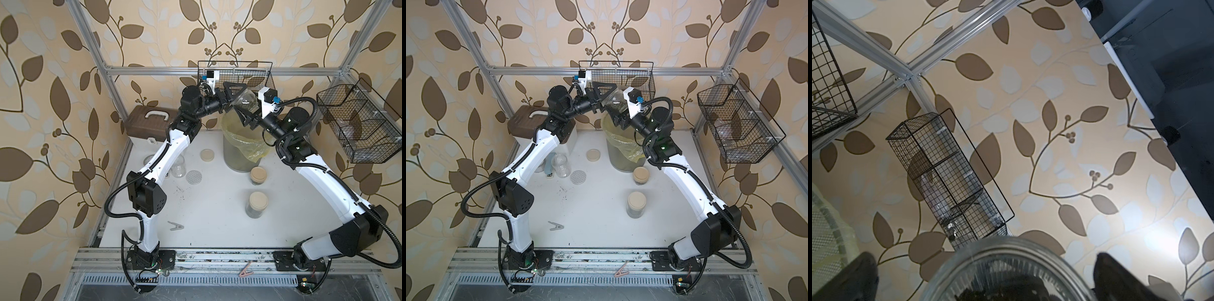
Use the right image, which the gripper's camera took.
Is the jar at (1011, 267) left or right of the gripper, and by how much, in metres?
Maybe 0.012 m right.
